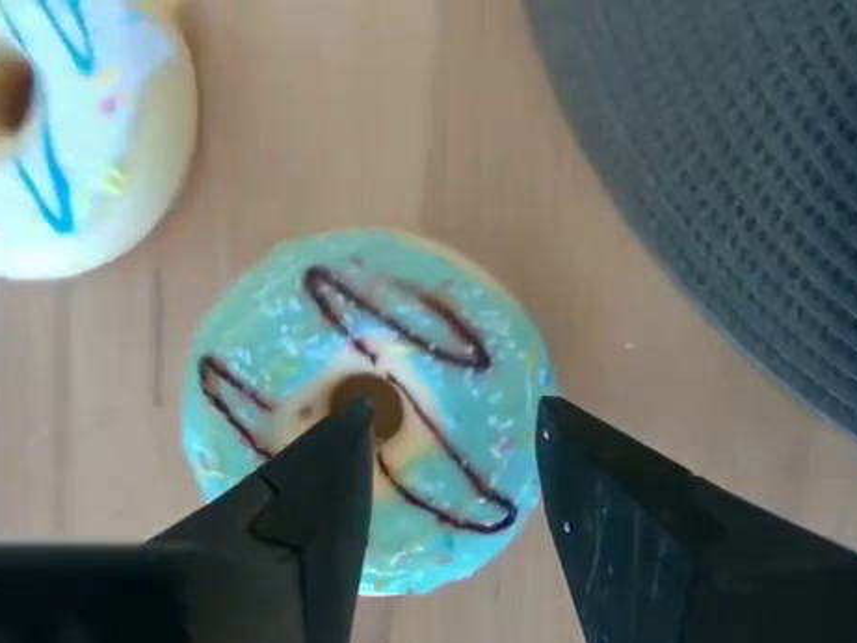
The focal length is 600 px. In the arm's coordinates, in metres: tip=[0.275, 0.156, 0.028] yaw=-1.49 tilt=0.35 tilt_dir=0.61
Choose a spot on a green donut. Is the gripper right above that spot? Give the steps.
Green donut: at (473, 406)
Spot straight below the gripper: (466, 432)
Offset right in the picture ≈ 0.000 m
Offset up in the picture ≈ 0.005 m
Picture right, in the arm's axes = (cos(yaw), sin(yaw)) = (cos(-1.49), sin(-1.49)) = (0.081, -0.997)
Picture up, in the arm's axes = (-sin(yaw), cos(yaw)) = (0.997, 0.081)
Move = offset right × picture right + offset up × picture up = 0.000 × (0.081, -0.997) + 0.005 × (0.997, 0.081) = (0.005, 0.000) m
Goal = tip + move = (0.275, 0.156) + (0.005, 0.000) = (0.280, 0.156) m
Distance to move = √(0.005² + 0.000²) = 0.005 m
Lined up (within 0.02 m)? 0.005 < 0.02, so yes
